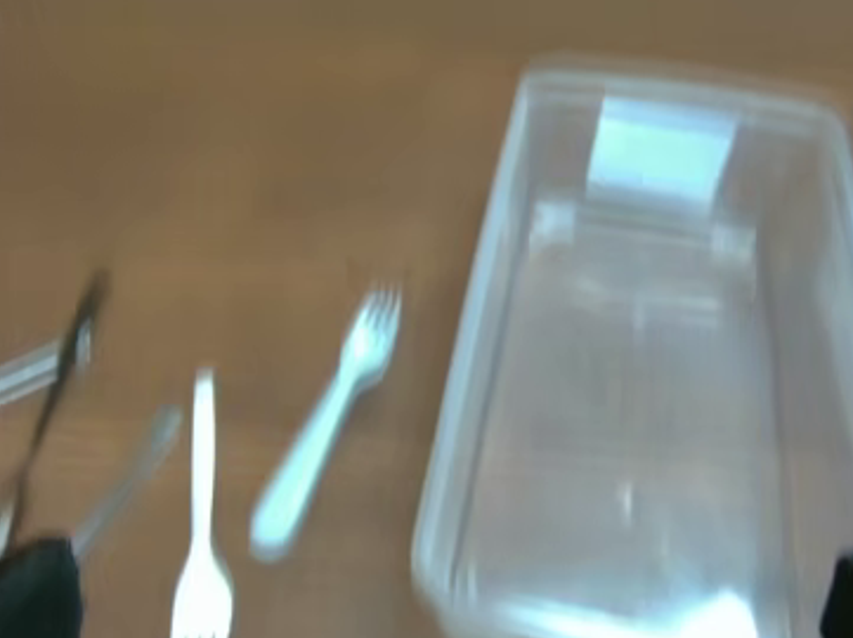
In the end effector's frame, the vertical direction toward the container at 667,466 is down.
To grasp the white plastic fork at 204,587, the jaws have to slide left.
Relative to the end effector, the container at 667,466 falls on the right.
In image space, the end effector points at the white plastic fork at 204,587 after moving down.
